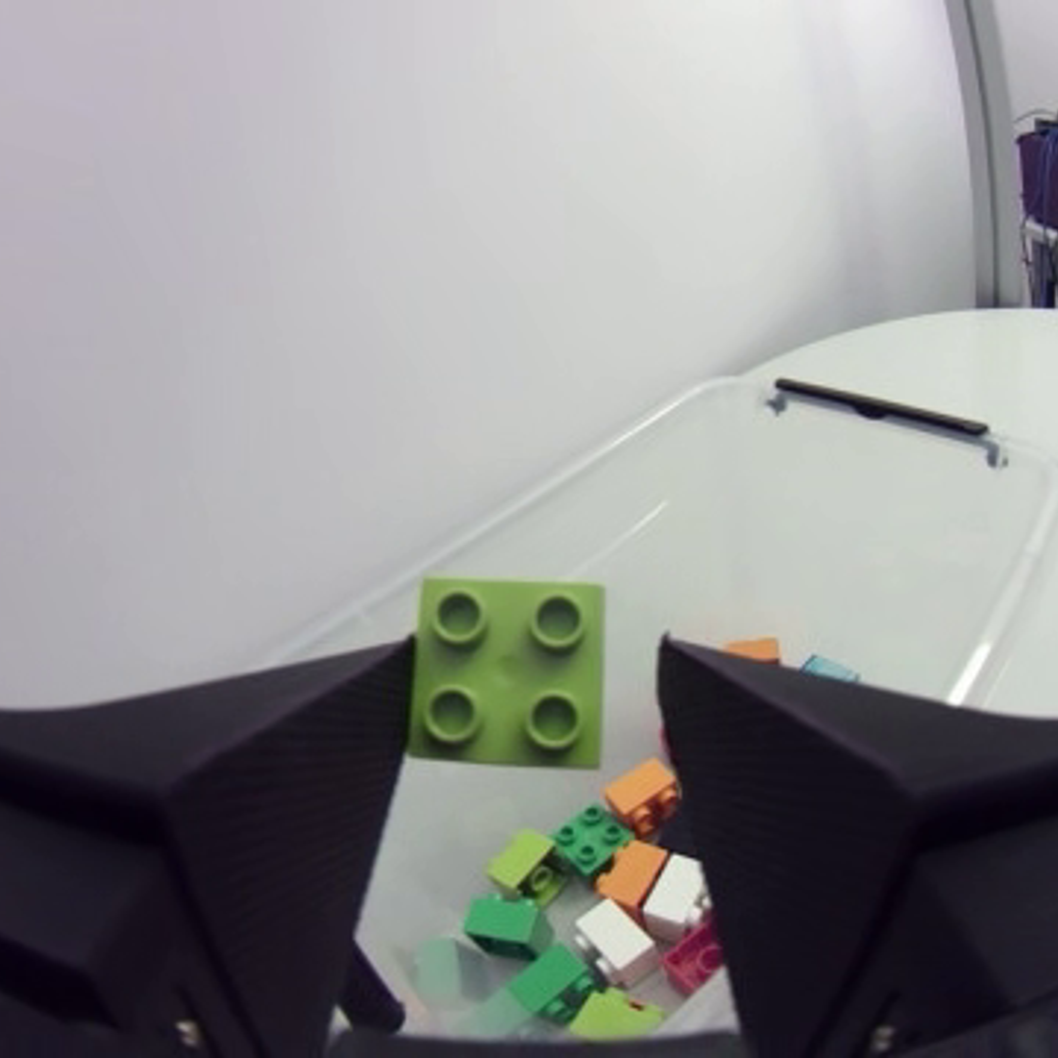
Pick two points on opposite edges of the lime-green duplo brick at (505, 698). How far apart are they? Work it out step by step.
Actual size ≈ 2.8 cm
Edges: (503, 765), (511, 583)
Apparent size = √((511 - 503)² + (765 - 583)²) = 182 px
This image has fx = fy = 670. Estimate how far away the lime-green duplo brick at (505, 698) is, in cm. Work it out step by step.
Depth = focal length × actual size / apparent size = 670 × 2.8 / 182 = 10.3 cm
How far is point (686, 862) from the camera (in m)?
0.252
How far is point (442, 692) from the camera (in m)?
0.095
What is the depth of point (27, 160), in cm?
29.0
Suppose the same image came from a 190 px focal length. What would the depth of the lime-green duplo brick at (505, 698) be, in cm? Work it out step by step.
Depth = focal length × actual size / apparent size = 190 × 2.8 / 182 = 2.9 cm
